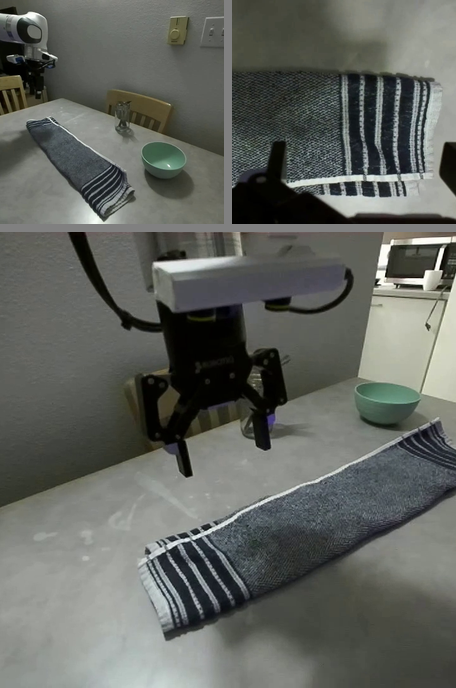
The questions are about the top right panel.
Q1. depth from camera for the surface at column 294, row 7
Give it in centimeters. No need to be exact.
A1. 32 centimeters

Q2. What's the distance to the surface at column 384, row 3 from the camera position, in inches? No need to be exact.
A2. 13 inches

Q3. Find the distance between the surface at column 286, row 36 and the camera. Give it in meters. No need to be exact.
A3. 0.32 meters

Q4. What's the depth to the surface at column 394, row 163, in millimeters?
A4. 335 millimeters

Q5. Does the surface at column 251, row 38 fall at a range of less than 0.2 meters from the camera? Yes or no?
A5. No

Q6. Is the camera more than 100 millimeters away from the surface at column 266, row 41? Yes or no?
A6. Yes

